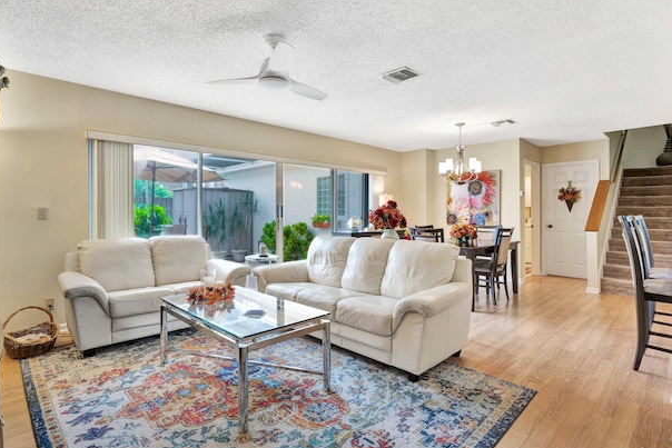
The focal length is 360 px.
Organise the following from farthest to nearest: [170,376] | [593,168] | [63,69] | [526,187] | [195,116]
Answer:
[526,187] > [593,168] > [195,116] > [63,69] > [170,376]

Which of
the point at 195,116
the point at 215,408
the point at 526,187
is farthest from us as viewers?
the point at 526,187

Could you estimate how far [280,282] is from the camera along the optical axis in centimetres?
375

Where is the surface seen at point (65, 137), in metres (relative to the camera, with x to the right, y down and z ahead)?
(-2.67, -0.86, 3.53)

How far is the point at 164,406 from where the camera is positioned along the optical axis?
222 centimetres

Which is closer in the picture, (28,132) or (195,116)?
(28,132)

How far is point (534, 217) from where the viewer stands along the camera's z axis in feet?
22.5

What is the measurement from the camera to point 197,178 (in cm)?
455

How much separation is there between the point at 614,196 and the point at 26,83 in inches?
314

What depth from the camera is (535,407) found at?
7.32 feet

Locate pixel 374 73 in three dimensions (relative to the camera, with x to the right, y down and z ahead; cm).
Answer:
(36, -140, 333)

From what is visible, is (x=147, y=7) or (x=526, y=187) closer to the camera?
(x=147, y=7)

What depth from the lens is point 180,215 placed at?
443 cm

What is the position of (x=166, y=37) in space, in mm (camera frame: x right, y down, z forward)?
(-1253, -1381, 2638)

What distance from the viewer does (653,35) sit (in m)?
2.59

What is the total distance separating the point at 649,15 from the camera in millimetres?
2346

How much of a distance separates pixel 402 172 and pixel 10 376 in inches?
256

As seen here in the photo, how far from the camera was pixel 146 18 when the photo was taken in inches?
93.9

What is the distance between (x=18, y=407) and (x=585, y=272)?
24.9ft

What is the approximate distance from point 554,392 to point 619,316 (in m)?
2.49

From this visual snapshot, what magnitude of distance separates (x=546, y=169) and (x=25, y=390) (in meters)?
7.81

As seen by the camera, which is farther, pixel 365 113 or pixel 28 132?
pixel 365 113

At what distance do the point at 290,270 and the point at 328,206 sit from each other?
263 cm
